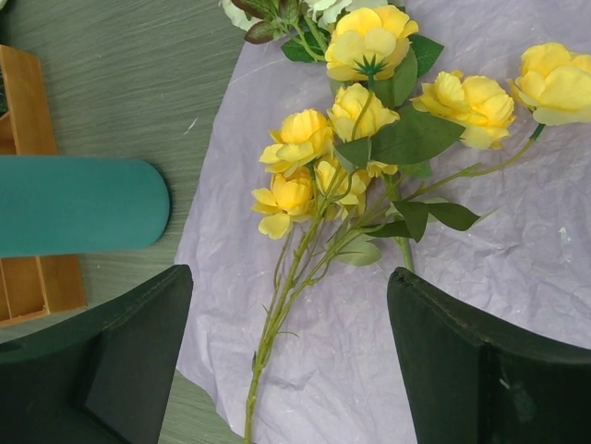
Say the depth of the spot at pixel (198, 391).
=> 422mm
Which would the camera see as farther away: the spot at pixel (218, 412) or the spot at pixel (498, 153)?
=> the spot at pixel (218, 412)
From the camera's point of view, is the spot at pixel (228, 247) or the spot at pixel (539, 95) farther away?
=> the spot at pixel (228, 247)
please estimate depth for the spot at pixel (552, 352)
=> 69mm
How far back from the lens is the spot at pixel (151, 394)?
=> 109mm
